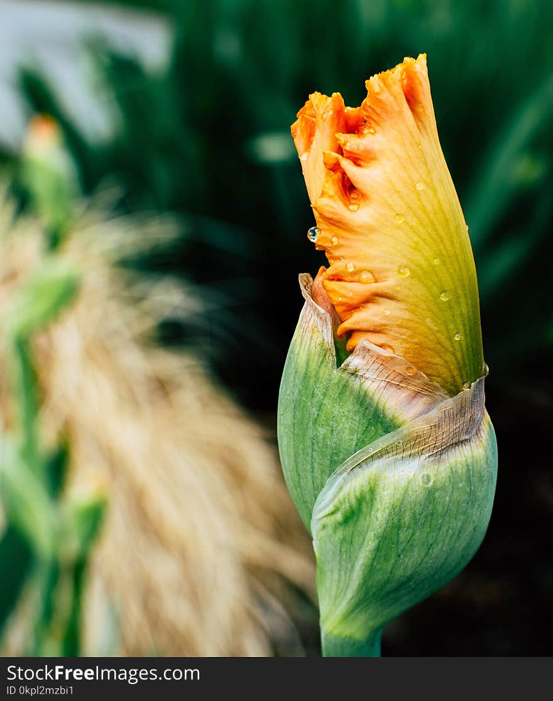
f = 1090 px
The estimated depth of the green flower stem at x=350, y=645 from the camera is 7.3 inches.
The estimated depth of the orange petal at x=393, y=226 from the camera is 6.4 inches.
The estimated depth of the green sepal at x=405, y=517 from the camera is 6.8 inches.
